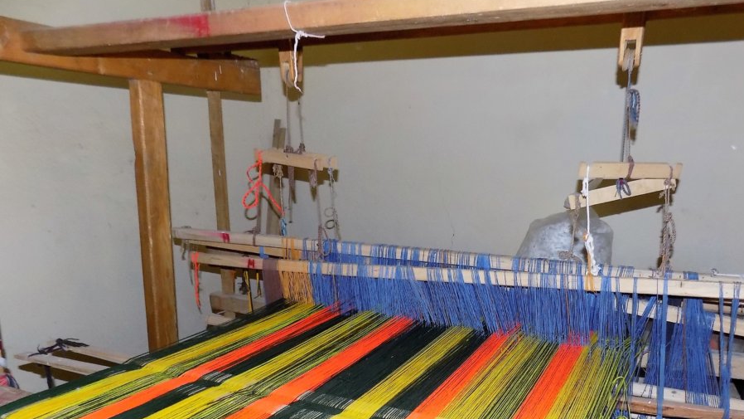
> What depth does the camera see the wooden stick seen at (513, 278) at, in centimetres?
163.9
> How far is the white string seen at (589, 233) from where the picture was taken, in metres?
1.530
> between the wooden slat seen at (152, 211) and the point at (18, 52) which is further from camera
wooden slat seen at (152, 211)
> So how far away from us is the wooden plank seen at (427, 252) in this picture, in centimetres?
175.7
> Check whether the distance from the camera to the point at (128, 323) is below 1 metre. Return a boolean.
false
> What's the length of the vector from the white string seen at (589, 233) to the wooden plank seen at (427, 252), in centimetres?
41.2
